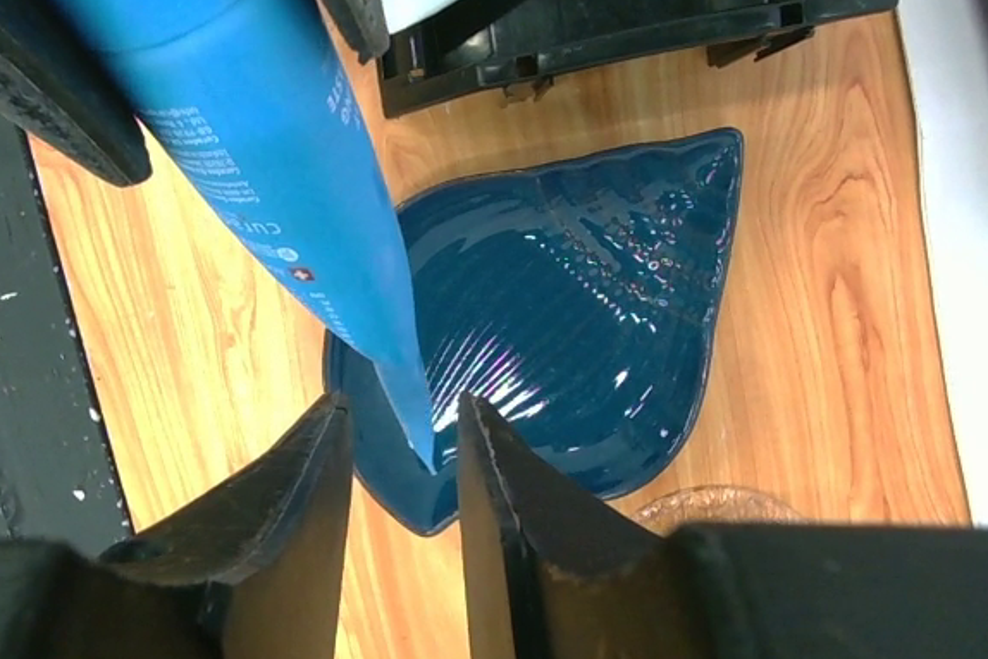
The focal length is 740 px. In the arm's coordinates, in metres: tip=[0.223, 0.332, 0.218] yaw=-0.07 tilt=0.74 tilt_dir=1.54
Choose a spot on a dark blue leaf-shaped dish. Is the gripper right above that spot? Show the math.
Dark blue leaf-shaped dish: pixel (570, 252)
Spot straight below the gripper: (376, 406)
Gap right in the image ≈ 0.068 m
Gap up in the image ≈ 0.024 m
Image right, in the arm's axes = (cos(yaw), sin(yaw)) = (cos(-0.07), sin(-0.07)) = (0.998, -0.070)
Image up, in the arm's axes = (-sin(yaw), cos(yaw)) = (0.070, 0.998)
Move = gap right × image right + gap up × image up = 0.068 × (0.998, -0.070) + 0.024 × (0.070, 0.998) = (0.070, 0.019) m
Target = tip + move = (0.223, 0.332) + (0.070, 0.019) = (0.293, 0.351) m
Length of the move = √(0.070² + 0.019²) = 0.073 m
Lined up (within 0.02 m)? 0.073 ≥ 0.02, so no
